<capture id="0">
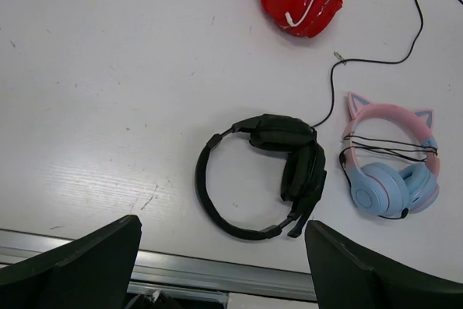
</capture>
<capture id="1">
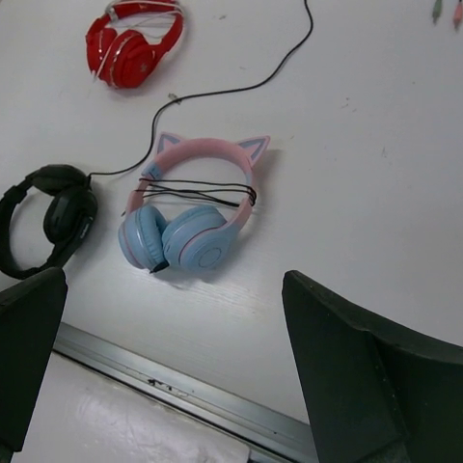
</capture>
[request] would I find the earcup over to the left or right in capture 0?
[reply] right
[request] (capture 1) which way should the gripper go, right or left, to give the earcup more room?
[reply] right
